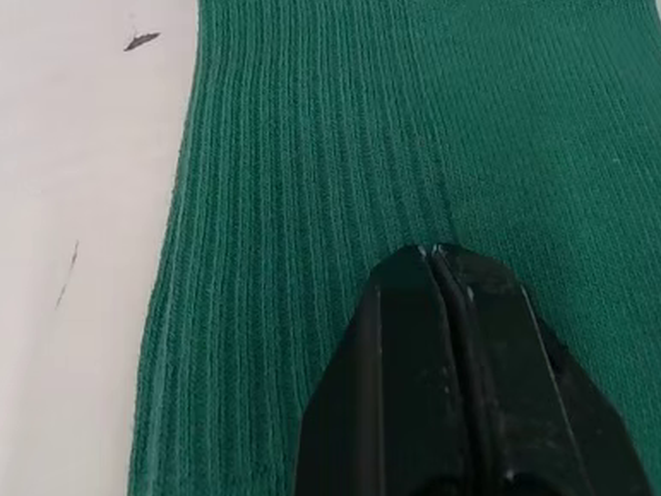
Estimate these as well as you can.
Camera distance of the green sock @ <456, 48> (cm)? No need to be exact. 11 cm.
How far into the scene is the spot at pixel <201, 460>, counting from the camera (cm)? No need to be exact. 9 cm.
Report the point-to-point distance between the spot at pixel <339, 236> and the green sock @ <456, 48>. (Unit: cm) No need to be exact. 4 cm.
